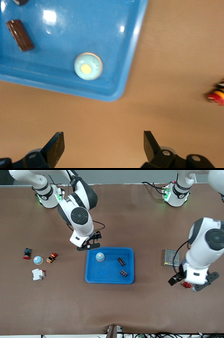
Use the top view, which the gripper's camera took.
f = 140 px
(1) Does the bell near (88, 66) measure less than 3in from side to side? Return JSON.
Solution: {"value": true}
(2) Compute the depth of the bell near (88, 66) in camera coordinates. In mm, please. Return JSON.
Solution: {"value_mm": 289}
